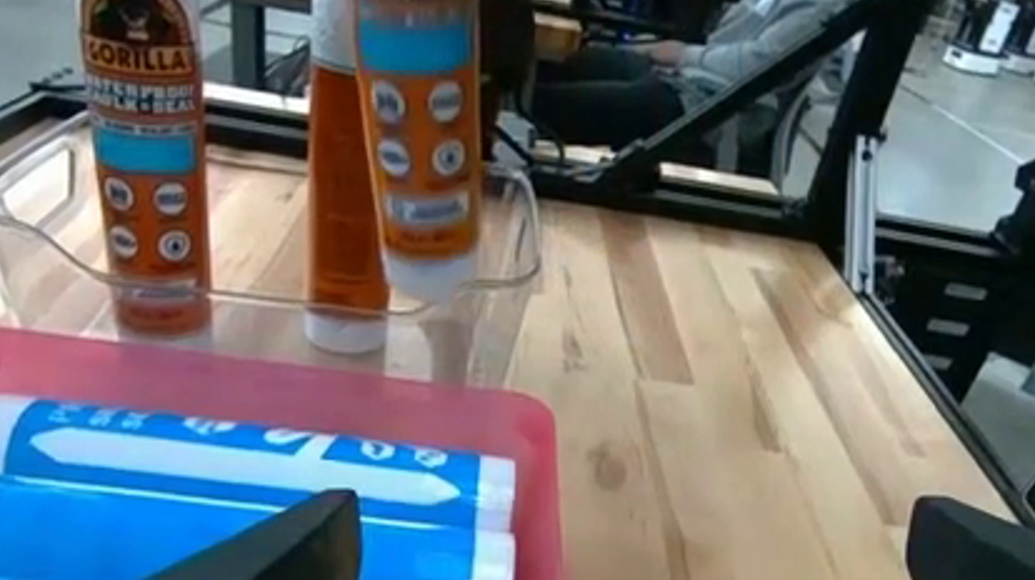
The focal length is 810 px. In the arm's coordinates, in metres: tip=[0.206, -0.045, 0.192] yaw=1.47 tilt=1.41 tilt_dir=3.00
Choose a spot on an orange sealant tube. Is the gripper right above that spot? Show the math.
Orange sealant tube: pixel (161, 103)
Going straight down, the gripper lands: below the image
Error right in the image ≈ -0.196 m
Error up in the image ≈ 0.295 m
Image right, in the arm's axes = (cos(yaw), sin(yaw)) = (cos(1.47), sin(1.47)) = (0.101, 0.995)
Image up, in the arm's axes = (-sin(yaw), cos(yaw)) = (-0.995, 0.101)
Move = error right * image right + error up * image up = -0.196 * (0.101, 0.995) + 0.295 * (-0.995, 0.101) = (-0.313, -0.165) m
Goal = tip + move = (0.206, -0.045) + (-0.313, -0.165) = (-0.107, -0.210) m
Distance to move = sqrt((-0.313)^2 + (-0.165)^2) = 0.354 m
Lined up (within 0.02 m)? 0.354 >= 0.02, so no
